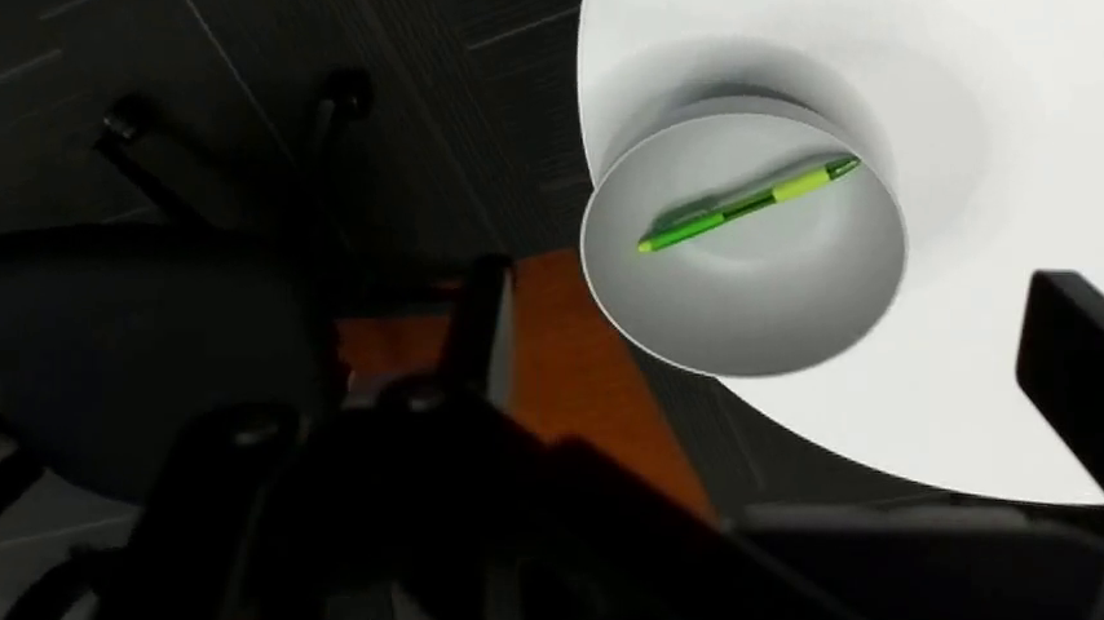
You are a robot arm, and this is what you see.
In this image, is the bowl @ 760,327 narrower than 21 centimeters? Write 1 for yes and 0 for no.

1

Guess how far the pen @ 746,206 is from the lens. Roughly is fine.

approximately 53 centimeters

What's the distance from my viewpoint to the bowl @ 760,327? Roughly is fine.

approximately 54 centimeters

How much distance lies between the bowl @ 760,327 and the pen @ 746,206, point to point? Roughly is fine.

approximately 7 centimeters

